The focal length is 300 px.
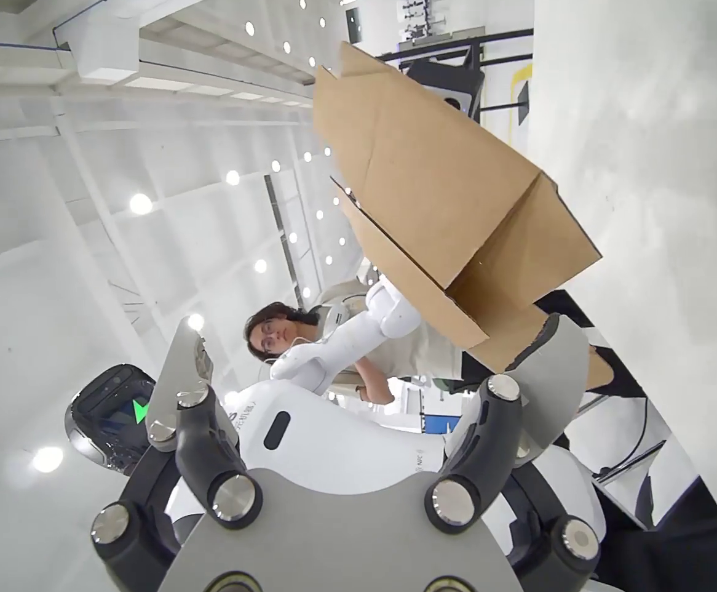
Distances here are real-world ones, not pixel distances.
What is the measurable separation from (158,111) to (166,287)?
2065 millimetres

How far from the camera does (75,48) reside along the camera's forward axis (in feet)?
7.480

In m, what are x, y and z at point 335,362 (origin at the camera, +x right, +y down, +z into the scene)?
(-0.058, 0.149, 0.669)

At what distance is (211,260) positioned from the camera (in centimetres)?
393.5

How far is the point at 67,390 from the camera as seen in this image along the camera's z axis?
2518 millimetres

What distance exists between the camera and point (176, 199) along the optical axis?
3506 mm

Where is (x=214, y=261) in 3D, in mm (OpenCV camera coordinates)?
(-1976, -471, 3986)

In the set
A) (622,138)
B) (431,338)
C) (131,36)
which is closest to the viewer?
(622,138)

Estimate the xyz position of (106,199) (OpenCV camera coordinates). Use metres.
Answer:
(-2.558, -0.971, 2.854)

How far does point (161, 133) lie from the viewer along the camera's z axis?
3331mm

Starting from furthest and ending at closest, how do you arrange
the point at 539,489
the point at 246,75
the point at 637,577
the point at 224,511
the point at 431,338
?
the point at 246,75 → the point at 431,338 → the point at 637,577 → the point at 539,489 → the point at 224,511

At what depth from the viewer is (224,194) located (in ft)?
13.502

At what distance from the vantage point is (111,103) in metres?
2.856

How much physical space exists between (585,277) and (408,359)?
0.705m

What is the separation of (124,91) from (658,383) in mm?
4508

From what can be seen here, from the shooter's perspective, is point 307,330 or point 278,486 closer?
point 278,486

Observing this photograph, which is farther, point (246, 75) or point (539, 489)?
point (246, 75)

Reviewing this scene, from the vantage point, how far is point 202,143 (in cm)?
381.9

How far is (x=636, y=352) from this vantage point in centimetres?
29.5

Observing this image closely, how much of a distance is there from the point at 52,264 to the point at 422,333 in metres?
3.255

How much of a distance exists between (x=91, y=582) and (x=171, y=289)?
3204 millimetres

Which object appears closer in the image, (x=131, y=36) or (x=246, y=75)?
(x=131, y=36)

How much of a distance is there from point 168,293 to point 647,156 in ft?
13.248
